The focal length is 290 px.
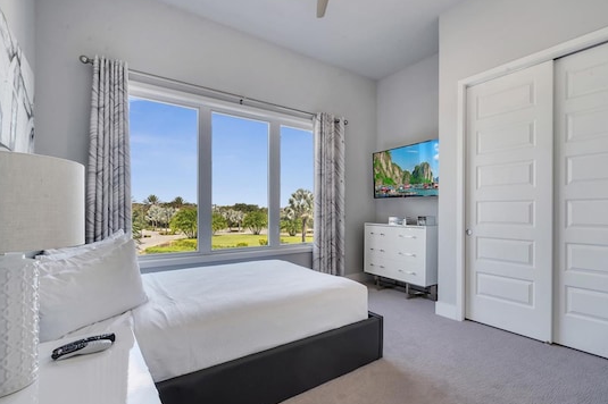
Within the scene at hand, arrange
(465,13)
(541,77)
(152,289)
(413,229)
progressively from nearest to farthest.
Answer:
(152,289) → (541,77) → (465,13) → (413,229)

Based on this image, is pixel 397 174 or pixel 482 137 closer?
pixel 482 137

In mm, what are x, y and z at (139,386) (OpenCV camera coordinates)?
(-472, 535, 870)

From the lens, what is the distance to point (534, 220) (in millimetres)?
2380

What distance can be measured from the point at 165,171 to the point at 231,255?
3.80ft

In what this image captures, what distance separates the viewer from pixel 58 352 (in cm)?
102

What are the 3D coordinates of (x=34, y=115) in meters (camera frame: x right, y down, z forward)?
(-2.18, -0.70, 2.56)

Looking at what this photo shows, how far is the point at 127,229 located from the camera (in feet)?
9.07

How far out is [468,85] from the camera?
288 centimetres

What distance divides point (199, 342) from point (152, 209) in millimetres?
2084

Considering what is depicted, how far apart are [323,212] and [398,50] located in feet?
7.62

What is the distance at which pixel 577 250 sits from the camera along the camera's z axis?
2.17 meters

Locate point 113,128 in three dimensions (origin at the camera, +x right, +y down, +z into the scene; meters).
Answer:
(-1.68, -0.65, 2.75)

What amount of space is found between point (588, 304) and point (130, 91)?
14.5 ft

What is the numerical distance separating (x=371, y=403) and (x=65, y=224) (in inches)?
67.4

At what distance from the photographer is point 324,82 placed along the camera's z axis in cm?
416

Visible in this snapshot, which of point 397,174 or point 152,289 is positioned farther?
point 397,174

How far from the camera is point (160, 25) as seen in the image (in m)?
3.09

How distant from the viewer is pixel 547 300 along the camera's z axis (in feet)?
7.49

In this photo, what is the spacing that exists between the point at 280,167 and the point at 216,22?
5.76 feet

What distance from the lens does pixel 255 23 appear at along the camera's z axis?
11.0ft

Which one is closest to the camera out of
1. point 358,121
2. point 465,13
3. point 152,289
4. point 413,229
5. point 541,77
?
point 152,289
